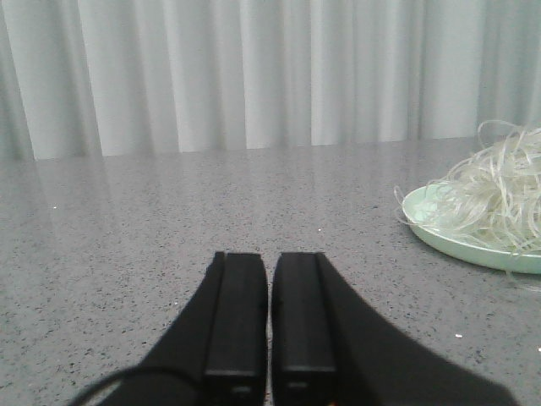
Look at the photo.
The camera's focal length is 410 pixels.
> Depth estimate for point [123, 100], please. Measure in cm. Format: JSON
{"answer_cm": 80.9}
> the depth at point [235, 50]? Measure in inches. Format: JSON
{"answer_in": 30.4}
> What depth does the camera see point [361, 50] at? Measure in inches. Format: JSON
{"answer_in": 29.9}
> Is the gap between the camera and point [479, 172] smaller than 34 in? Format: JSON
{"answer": true}
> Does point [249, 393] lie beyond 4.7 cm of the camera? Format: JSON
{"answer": true}
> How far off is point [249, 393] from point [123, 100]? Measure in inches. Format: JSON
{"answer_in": 32.0}
